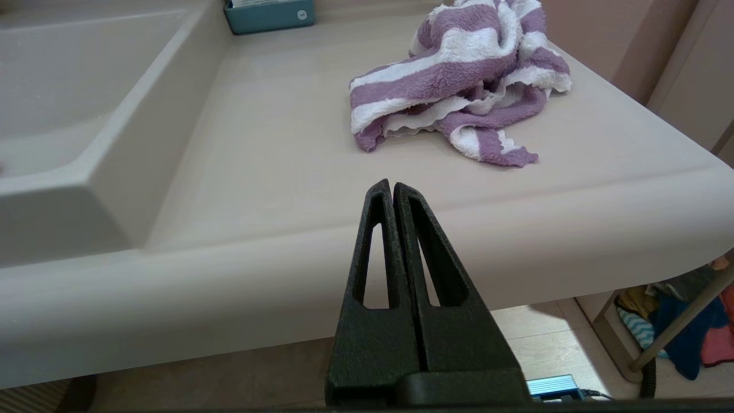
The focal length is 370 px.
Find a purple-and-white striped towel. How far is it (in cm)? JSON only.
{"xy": [480, 73], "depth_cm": 26.3}
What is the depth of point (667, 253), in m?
0.241
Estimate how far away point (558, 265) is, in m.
0.231
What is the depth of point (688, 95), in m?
0.472
